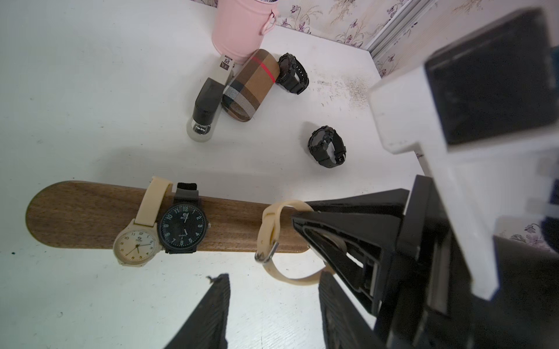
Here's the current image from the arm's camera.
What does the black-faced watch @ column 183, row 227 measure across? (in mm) 38
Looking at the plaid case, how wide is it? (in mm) 57
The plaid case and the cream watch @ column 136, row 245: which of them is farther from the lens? plaid case
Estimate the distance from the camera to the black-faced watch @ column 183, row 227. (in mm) 174
